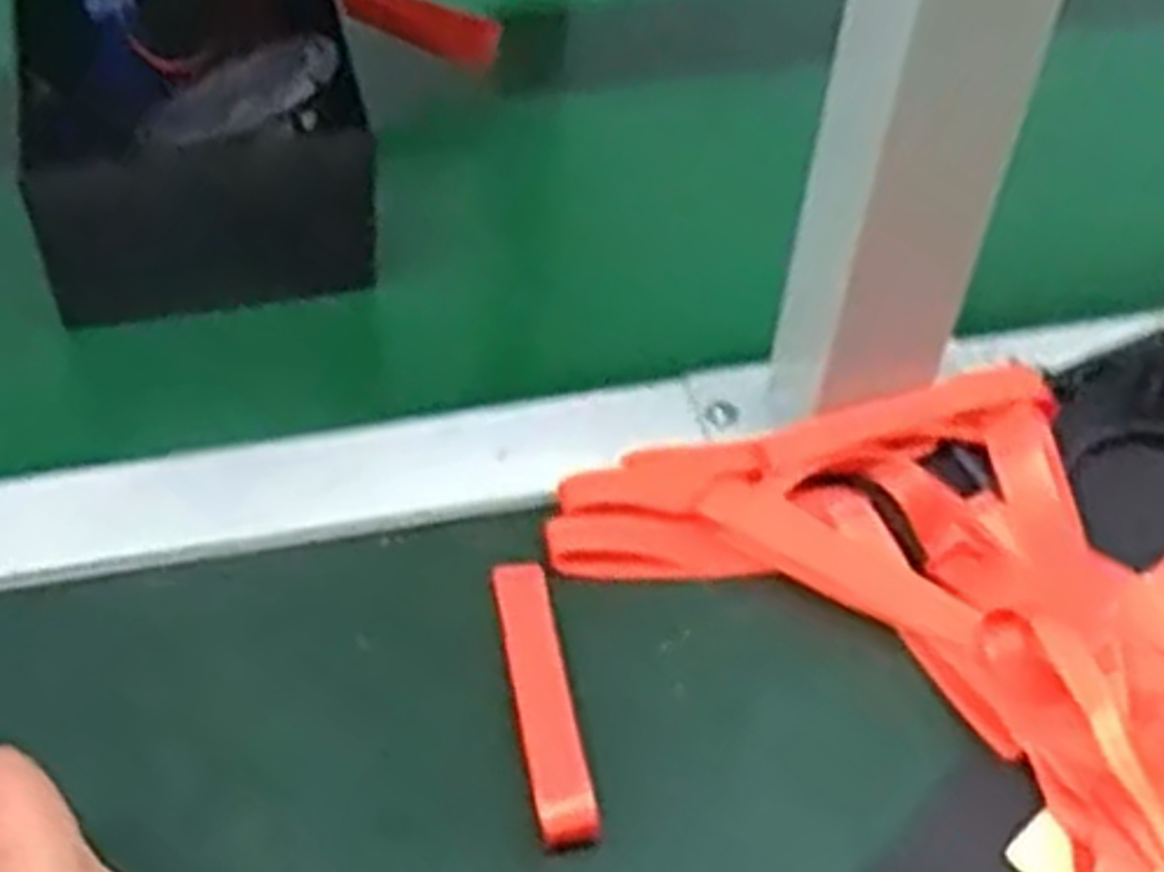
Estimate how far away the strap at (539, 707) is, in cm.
46.1
